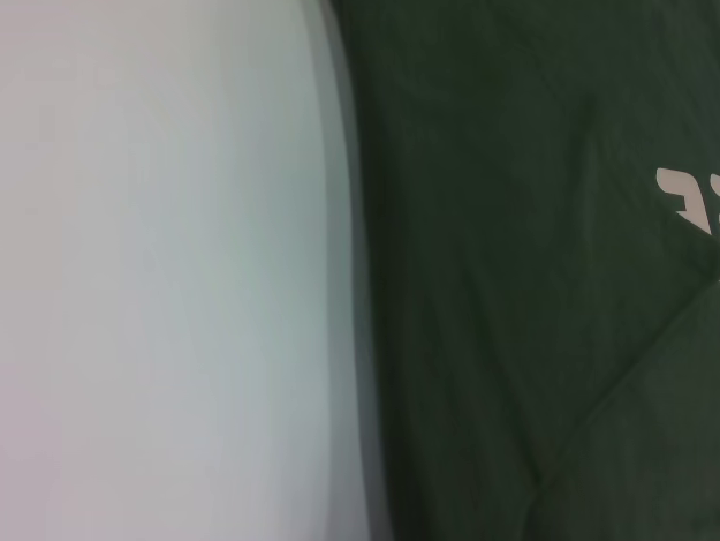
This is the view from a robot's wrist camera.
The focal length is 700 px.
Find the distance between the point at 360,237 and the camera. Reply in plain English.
Along the camera's viewing axis, the point at 360,237 is 22.0 cm out.
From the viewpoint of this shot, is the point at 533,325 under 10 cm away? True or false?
false
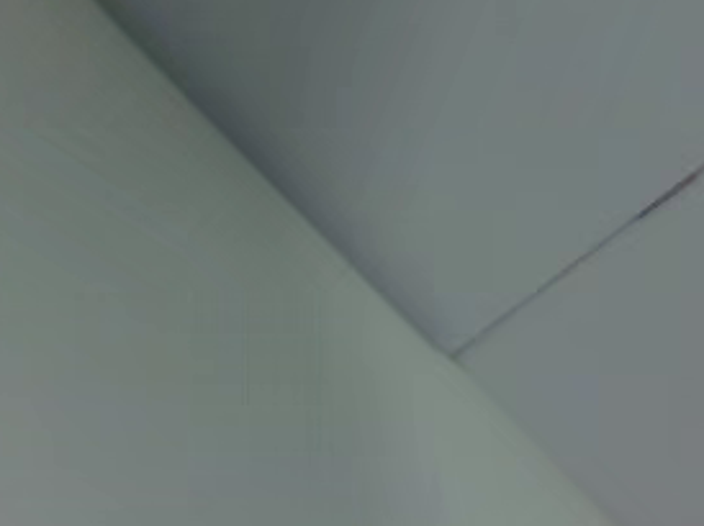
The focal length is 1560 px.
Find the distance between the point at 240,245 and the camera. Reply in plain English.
Along the camera's viewing axis, the point at 240,245 is 78.9 cm out.
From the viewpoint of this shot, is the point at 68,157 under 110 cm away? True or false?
true
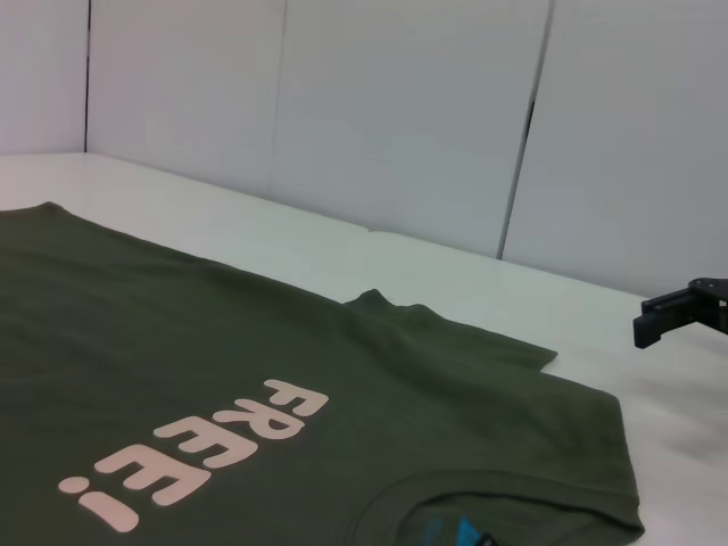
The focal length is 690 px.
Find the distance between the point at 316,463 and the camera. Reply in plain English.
Along the camera's viewing axis, the point at 316,463 is 36.4 cm out.
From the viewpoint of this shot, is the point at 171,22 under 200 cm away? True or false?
true
